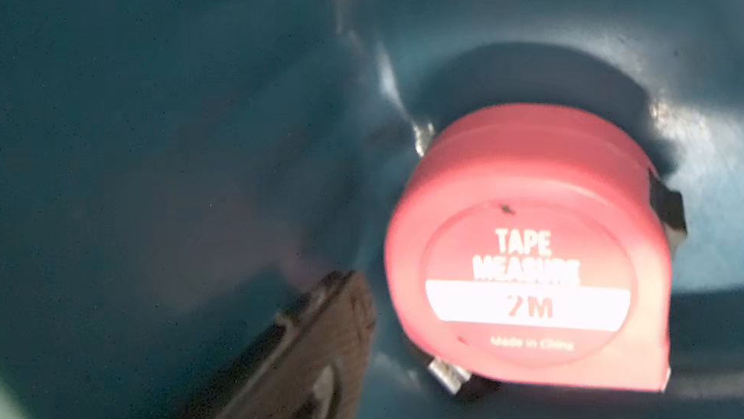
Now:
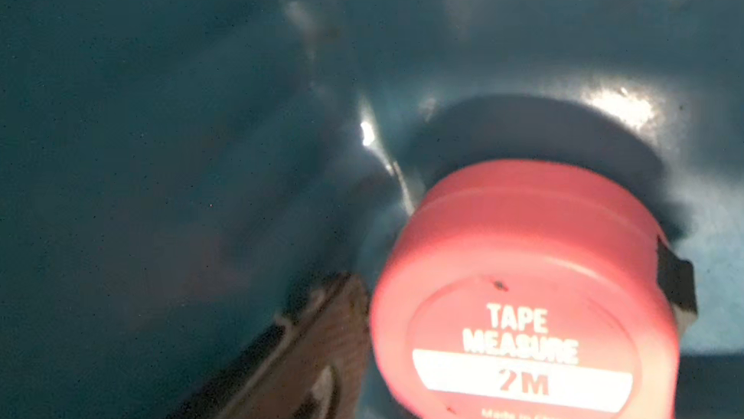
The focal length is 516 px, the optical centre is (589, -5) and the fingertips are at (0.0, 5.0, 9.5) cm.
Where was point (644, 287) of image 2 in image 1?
[638, 207]
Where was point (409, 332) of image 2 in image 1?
[422, 263]
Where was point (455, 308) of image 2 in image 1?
[466, 235]
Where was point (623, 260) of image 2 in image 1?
[619, 182]
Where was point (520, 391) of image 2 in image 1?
[527, 316]
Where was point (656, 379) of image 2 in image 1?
[651, 295]
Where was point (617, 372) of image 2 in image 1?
[615, 289]
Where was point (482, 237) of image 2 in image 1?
[490, 166]
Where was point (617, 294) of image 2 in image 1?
[614, 212]
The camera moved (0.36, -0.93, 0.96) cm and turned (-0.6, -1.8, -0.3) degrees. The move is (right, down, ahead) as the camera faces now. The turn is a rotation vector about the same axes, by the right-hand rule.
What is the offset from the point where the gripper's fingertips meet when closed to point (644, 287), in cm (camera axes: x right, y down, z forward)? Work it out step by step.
Same point in image 1: (638, 207)
Lens distortion: small
Without the rotation = (638, 207) rotated by (0.6, 1.8, 0.3) degrees = (653, 202)
Shift in y = 202 − 287 = -85 px
Pixels from centre = 202 − (-5) = 207 px
Depth = (focal length × move down − pixels from centre × move ahead) / shift = (516 × (-0.93) − 207 × 0.96) / (-85) = (-479.88 − 198.72) / (-85) = -678.6 / (-85) = 8.0 cm
Right of the camera ≈ 0.8 cm
Down from the camera ≈ 4.2 cm
Offset = (right, down, depth) − fingertips = (0.8, 4.2, 8.0) − (0.0, 5.0, 9.5) = (0.8, -0.8, -1.5) cm
Between the fingers? maybe
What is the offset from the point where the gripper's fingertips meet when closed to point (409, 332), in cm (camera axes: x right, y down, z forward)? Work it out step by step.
Same point in image 1: (422, 263)
Lens distortion: small
Without the rotation = (422, 263) rotated by (0.6, 1.8, 0.3) degrees = (439, 253)
Shift in y = 253 − 332 = -79 px
Pixels from centre = 253 − (-5) = 258 px
Depth = (focal length × move down − pixels from centre × move ahead) / shift = (516 × (-0.93) − 258 × 0.96) / (-79) = (-479.88 − 247.68) / (-79) = -727.56 / (-79) = 9.2 cm
Right of the camera ≈ -3.2 cm
Down from the camera ≈ 5.6 cm
Offset = (right, down, depth) − fingertips = (-3.2, 5.6, 9.2) − (0.0, 5.0, 9.5) = (-3.2, 0.6, -0.3) cm
Between the fingers? maybe
